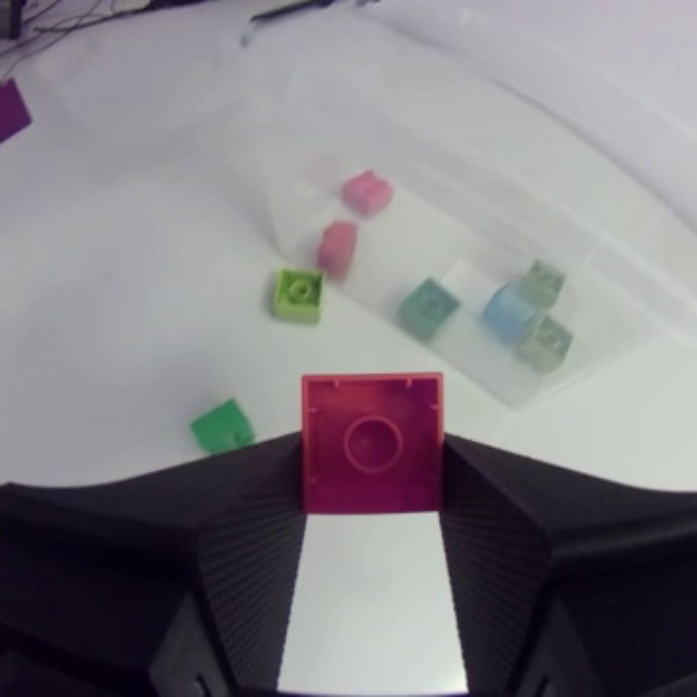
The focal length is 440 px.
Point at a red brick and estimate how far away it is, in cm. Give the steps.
Pixel: (372, 444)
Endpoints: (372, 374), (372, 512)
Size in the image = 512 - 374 = 138 px
Actual size ~ 3.2 cm
Depth = focal length * actual size / size in the image = 440 * 3.2 / 138 = 10.2 cm
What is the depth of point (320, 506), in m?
0.094
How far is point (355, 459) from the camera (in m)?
0.094
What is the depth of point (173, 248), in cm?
32.7
